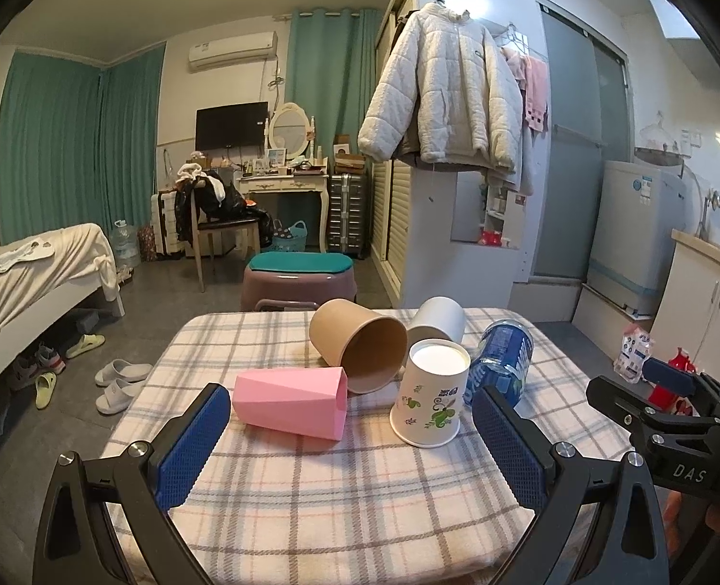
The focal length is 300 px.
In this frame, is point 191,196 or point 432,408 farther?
point 191,196

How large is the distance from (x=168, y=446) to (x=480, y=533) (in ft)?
0.71

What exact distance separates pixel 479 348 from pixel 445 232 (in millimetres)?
1058

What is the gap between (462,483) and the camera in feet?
0.65

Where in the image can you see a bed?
[30, 281]

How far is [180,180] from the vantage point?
58.59 inches

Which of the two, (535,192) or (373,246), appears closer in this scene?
(535,192)

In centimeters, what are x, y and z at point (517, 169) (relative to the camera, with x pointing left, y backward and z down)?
(-70.7, -110.2, -55.5)

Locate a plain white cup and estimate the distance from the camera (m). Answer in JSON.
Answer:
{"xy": [436, 318], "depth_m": 0.327}

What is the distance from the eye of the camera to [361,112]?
2.34 meters

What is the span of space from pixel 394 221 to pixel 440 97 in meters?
0.99

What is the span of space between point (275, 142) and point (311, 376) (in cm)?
264.3

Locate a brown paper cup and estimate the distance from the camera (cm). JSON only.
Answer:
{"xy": [359, 351], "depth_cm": 35.9}

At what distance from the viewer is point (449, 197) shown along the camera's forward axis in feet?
3.97

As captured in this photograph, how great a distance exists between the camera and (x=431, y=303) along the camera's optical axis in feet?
1.22

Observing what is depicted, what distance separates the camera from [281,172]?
221.5 centimetres

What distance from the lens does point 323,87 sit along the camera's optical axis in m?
2.23

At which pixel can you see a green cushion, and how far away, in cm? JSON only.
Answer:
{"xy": [301, 263], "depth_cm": 85.2}

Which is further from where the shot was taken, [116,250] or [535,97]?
[116,250]

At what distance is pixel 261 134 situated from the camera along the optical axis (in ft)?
7.60

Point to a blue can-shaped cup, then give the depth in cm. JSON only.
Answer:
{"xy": [503, 358], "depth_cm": 25.9}

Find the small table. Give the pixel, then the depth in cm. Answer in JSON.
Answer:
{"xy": [314, 492], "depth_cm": 18.9}

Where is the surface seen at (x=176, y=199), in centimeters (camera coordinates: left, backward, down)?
(120.3, -161.1, -62.6)
